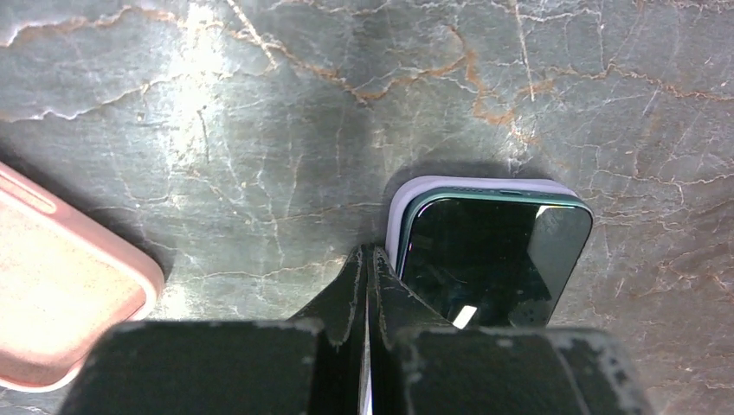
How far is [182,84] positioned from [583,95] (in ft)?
0.452

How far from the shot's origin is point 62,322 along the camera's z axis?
0.461 ft

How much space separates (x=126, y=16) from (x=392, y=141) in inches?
3.40

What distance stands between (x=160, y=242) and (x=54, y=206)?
1.28 inches

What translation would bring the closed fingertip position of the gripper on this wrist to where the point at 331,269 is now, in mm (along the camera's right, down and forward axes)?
(-15, 6, 4)

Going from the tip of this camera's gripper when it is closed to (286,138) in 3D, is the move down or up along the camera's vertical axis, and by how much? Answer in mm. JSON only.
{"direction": "up", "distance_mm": 42}

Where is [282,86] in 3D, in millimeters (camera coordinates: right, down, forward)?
(-29, -39, 118)

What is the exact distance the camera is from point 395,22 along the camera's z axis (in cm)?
11.5

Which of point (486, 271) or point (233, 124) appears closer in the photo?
point (233, 124)

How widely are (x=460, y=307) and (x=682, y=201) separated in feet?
0.372

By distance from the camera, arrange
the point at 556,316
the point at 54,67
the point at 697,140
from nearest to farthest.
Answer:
the point at 54,67 < the point at 697,140 < the point at 556,316

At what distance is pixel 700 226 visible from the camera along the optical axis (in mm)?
178

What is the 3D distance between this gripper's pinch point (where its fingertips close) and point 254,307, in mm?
53

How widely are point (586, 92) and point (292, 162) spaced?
0.110 meters

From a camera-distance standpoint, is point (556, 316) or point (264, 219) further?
point (556, 316)

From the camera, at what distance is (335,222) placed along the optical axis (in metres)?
0.144

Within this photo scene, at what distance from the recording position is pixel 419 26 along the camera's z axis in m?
0.117

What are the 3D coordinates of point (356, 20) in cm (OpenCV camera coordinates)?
(-0.5, -5.7, 11.3)

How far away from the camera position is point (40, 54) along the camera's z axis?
0.340ft

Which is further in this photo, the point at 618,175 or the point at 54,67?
the point at 618,175

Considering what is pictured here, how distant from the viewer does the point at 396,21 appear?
0.377 feet

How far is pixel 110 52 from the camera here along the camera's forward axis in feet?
0.348

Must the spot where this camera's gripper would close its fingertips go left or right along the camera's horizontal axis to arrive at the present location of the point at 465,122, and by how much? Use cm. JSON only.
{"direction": "right", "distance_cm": 3.5}

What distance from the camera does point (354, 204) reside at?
14.2 cm

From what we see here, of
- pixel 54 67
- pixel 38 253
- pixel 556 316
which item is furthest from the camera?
pixel 556 316

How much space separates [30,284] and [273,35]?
12.2cm

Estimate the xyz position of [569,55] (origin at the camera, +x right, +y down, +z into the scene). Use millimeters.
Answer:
(68, -53, 129)
